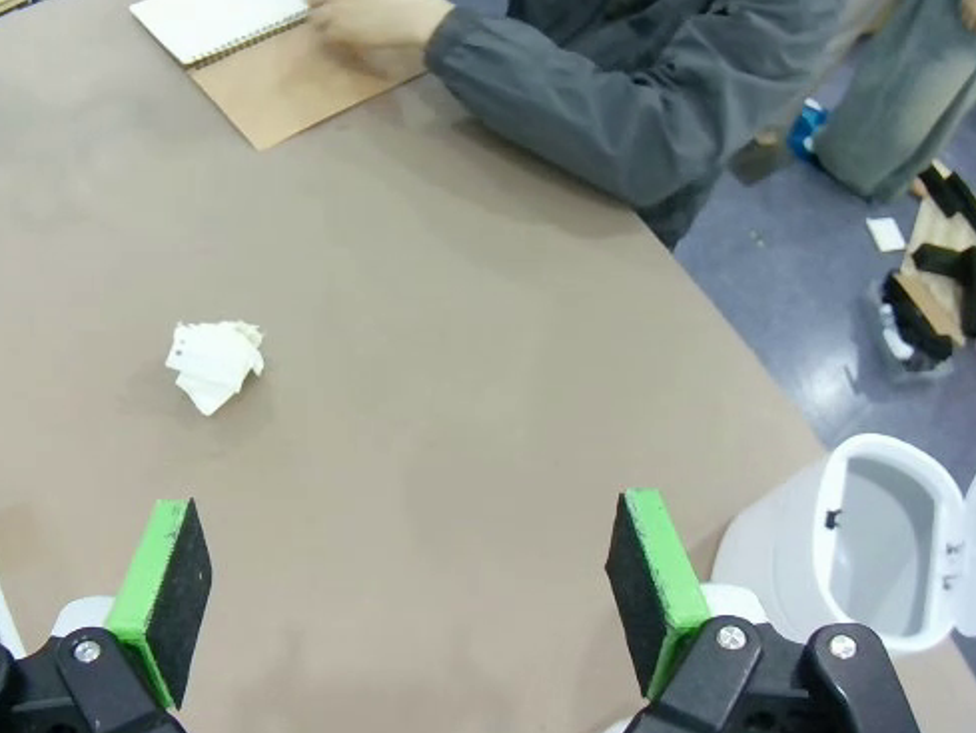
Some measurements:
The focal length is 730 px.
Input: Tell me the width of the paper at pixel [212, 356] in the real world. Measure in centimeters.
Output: 6.7cm
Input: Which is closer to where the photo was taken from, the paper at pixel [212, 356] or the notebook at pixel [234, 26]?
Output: the paper
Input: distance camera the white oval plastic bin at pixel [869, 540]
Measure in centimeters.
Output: 43.3cm
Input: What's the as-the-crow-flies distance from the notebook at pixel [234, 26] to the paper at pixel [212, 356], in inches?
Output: 15.8in
